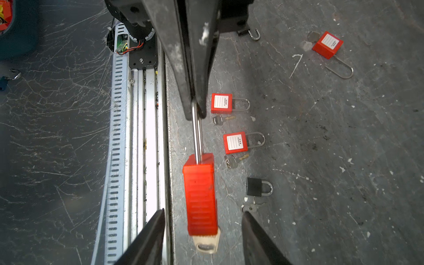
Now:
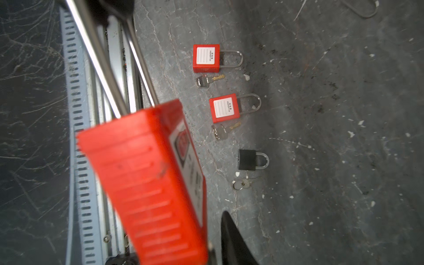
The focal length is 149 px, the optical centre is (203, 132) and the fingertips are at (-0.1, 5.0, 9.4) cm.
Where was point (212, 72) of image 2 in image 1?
[226, 114]
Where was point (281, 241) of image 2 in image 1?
out of view
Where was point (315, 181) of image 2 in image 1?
[314, 209]
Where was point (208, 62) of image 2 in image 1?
[223, 106]
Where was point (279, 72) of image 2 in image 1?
[279, 116]
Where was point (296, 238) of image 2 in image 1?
[300, 264]
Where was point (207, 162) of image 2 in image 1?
[220, 187]
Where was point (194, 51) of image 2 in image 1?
[212, 98]
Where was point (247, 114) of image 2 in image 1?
[254, 148]
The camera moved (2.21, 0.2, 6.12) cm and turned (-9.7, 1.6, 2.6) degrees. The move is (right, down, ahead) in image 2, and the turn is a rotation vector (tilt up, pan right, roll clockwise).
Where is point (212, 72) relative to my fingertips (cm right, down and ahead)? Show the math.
Match in image 1: (226, 114)
Lens distortion: small, but non-square pixels can throw off triangulation
Estimated depth ≈ 26.8 cm
Right of the camera ≈ 1.8 cm
Down from the camera ≈ -10.1 cm
Offset = (right, down, depth) - fingertips = (1.8, -10.1, 26.8) - (-0.1, 5.0, 9.4) = (1.9, -15.1, 17.4) cm
Is that point where the fingertips would close? no
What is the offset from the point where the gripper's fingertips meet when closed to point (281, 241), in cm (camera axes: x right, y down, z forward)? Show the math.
Match in image 1: out of view, so can't triangulate
Estimated depth ≈ 25.0 cm
Right of the camera ≈ 13.2 cm
Down from the camera ≈ 17.2 cm
Offset = (right, down, depth) - fingertips = (13.2, 17.2, 25.0) - (-0.1, 5.0, 9.4) = (13.3, 12.2, 15.6) cm
Is that point where the fingertips would close? no
